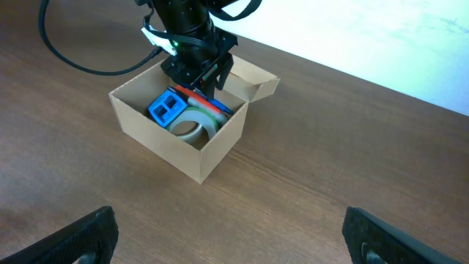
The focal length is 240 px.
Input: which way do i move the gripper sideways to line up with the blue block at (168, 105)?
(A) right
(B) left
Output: B
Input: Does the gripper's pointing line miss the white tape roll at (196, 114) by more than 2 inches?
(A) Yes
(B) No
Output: A
